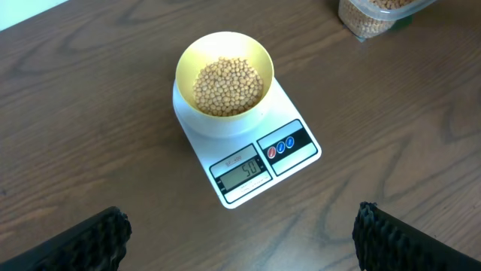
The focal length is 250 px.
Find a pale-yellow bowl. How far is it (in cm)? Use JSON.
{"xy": [229, 44], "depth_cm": 32.7}
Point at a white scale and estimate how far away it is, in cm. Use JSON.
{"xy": [249, 160], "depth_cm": 32.7}
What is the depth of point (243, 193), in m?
0.32
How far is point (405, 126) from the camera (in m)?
0.35
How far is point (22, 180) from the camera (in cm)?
34.7
